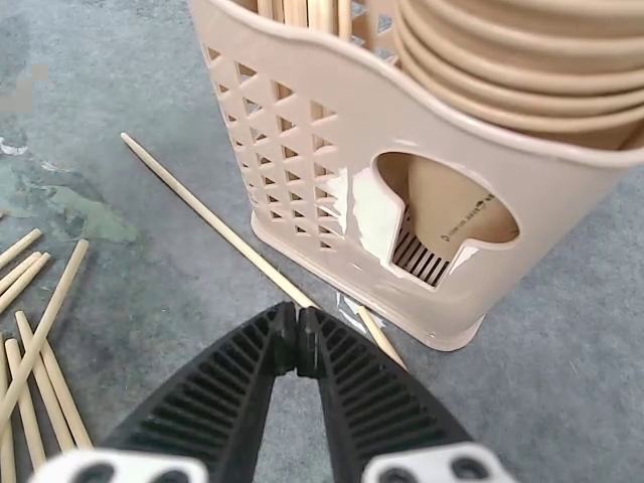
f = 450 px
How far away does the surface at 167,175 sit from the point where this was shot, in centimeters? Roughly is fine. 29 cm, roughly.
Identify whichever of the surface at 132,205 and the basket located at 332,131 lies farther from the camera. The surface at 132,205 is deeper.
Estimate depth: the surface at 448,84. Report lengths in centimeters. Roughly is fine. Depth: 11 cm.
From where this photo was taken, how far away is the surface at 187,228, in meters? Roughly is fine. Maybe 0.28 m.
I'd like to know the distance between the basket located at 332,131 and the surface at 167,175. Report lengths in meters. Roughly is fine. 0.18 m
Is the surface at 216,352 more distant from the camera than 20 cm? No.
